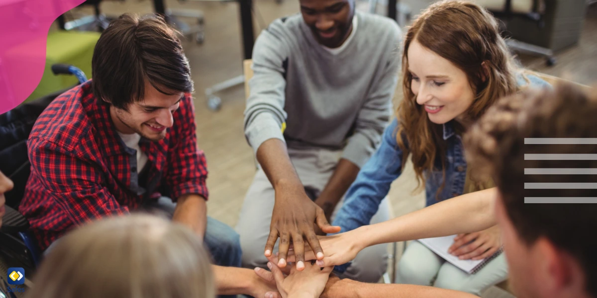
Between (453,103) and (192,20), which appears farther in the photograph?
(192,20)

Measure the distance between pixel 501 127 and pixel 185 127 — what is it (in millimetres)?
1039

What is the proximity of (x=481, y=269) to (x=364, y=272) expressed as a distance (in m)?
0.35

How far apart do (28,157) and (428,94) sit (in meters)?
1.10

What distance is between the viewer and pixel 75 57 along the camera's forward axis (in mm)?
2816

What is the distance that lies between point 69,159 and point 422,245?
103 centimetres

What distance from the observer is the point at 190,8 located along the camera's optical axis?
5.23m

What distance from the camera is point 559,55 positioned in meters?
3.77

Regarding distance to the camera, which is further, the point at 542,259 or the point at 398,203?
the point at 398,203

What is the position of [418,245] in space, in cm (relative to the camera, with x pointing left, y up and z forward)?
(-37, -30, 154)

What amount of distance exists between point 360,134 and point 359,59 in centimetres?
28

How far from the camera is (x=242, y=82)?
3727 mm

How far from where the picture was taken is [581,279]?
2.01 ft

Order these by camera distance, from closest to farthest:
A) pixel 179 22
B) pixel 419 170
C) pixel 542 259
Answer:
pixel 542 259, pixel 419 170, pixel 179 22

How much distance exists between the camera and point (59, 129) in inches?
46.9

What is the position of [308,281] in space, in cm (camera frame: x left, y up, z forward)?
(-2, -34, 125)

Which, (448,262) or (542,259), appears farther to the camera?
(448,262)

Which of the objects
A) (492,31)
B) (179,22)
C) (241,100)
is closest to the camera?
(492,31)

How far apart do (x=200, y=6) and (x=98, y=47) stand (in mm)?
4442

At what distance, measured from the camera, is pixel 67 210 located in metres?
1.25

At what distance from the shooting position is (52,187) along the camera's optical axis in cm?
120

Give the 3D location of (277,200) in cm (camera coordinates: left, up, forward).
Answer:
(6, -15, 139)

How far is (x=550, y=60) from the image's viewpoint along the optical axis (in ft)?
11.8
